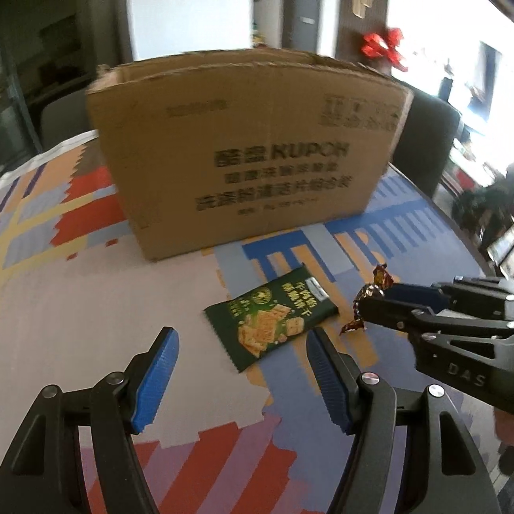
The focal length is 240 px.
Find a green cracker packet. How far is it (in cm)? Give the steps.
Location: (252, 324)
Edge pixels: (221, 341), (318, 282)
Span in the image = √((318 − 221)² + (341 − 282)²) = 114 px
Real span ≈ 8.4 cm
Depth = focal length × real span ÷ span in the image = 240 × 8.4 ÷ 114 = 17.7 cm
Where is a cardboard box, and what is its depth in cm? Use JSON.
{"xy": [222, 147], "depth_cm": 13.4}
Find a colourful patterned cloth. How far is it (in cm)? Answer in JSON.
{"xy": [50, 293], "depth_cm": 18.5}
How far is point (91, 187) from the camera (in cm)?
28.2
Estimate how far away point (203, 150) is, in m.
0.132
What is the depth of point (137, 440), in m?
0.122
